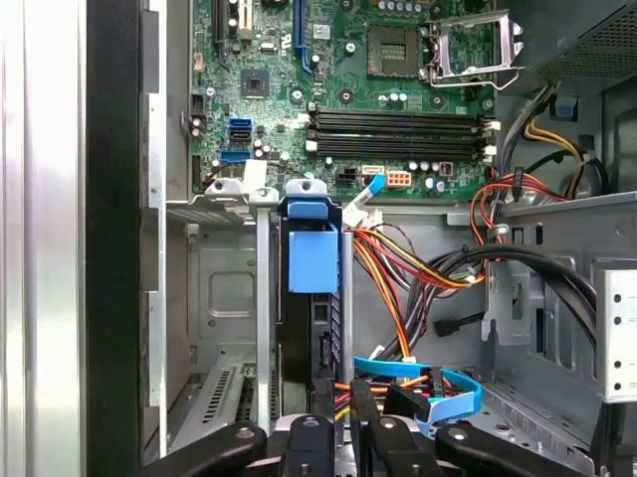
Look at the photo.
<question>What's the 3D distance the surface at [421, 353] to the surface at [373, 317] in cm? Format: JSON</question>
<answer>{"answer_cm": 5.2}</answer>
<question>Tell me how far into the scene the surface at [373, 317] sits, measured from the camera. [cm] Format: JSON</question>
<answer>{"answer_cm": 32.7}</answer>
<question>What's the distance from my viewpoint to the surface at [349, 220] in cm? Format: JSON</question>
<answer>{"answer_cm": 25.9}</answer>
<question>How far does the surface at [80, 60] lie from the point of view of this shot in cm? Format: JSON</question>
<answer>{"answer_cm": 14.2}</answer>
<question>please estimate depth for the surface at [493, 113]
[cm] Format: JSON</question>
<answer>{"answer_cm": 32.1}</answer>
<question>Depth estimate for the surface at [238, 37], please. [cm] Format: JSON</question>
<answer>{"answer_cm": 30.1}</answer>
<question>Compute the depth of the surface at [236, 173] in camera coordinates. [cm] Format: JSON</question>
<answer>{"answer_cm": 29.9}</answer>
<question>Please tell me the depth of the surface at [421, 353] as seen from the camera. [cm] Format: JSON</question>
<answer>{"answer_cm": 33.1}</answer>
